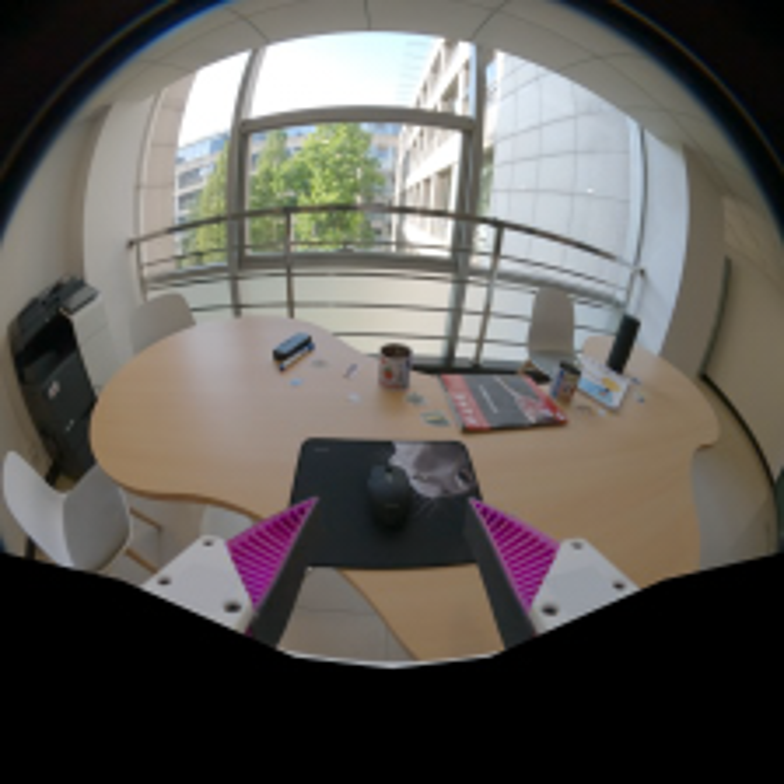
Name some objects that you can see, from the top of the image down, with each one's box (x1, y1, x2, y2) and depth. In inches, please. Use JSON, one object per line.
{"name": "white chair", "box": [528, 287, 574, 378], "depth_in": 62.2}
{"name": "white chair", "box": [130, 294, 196, 354], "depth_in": 44.0}
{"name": "black cylindrical bottle", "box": [609, 315, 640, 374], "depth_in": 32.0}
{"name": "patterned mug", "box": [378, 343, 413, 388], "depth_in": 25.9}
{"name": "patterned mug", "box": [550, 360, 581, 402], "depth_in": 26.9}
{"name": "red magazine", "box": [441, 374, 567, 430], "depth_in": 26.8}
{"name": "black mouse pad", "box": [290, 438, 480, 570], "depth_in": 19.0}
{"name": "black computer mouse", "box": [368, 466, 413, 528], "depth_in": 16.6}
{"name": "white chair", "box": [200, 508, 256, 539], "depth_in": 43.6}

